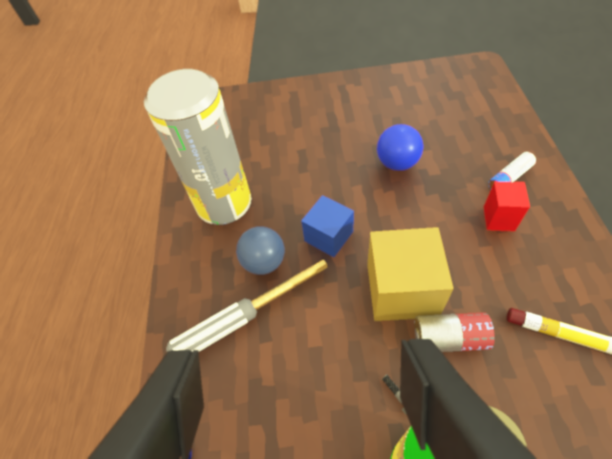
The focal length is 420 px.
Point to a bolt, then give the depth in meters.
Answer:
(392,388), 0.296 meters

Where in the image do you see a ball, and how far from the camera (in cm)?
(260,251), 33.2 cm

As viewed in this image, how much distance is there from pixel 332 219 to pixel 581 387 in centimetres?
21.4

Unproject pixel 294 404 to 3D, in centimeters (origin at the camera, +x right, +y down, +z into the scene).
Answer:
(-0.9, 12.5, 30.1)

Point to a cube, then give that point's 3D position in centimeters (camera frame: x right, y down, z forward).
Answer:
[407, 273], at (7.1, 3.1, 29.5)

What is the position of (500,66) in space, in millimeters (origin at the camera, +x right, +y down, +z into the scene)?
(226, -189, 489)

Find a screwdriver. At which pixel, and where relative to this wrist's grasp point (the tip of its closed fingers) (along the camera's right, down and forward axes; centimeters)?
(236, 315), offset (-5.2, 1.9, 18.8)

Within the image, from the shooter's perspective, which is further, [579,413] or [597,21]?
[597,21]

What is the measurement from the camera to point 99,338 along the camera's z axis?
1014mm

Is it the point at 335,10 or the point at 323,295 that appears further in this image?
the point at 335,10

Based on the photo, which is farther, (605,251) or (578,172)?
(578,172)

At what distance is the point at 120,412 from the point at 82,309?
293mm

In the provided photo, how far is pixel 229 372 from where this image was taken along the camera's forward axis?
0.32 metres

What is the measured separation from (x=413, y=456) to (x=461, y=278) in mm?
184

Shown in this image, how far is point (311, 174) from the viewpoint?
1.377ft

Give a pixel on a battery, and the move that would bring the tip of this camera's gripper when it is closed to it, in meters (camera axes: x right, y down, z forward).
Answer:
[457, 331], offset (0.108, 0.025, 0.160)

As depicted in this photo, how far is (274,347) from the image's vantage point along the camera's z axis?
325 mm

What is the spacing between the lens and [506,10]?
552 millimetres

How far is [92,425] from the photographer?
90.6 centimetres

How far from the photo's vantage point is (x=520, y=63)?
0.49 m

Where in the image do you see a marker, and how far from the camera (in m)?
(559,330), 0.305 m

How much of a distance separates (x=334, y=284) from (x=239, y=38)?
5.168 ft

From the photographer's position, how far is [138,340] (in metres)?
1.00
